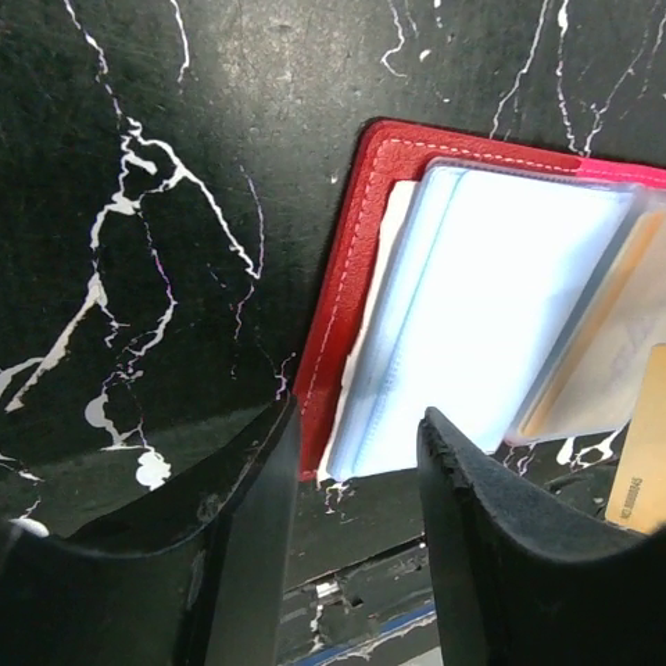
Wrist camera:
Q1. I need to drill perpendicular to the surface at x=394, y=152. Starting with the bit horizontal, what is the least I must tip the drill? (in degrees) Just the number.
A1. 86

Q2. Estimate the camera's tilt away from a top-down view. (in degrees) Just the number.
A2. 46

